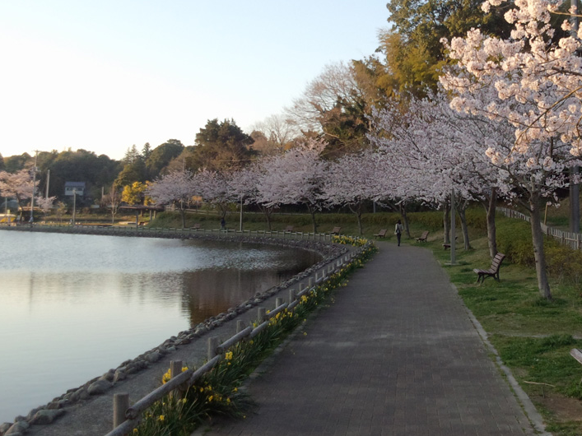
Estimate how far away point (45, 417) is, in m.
7.254
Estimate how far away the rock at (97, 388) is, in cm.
852.3
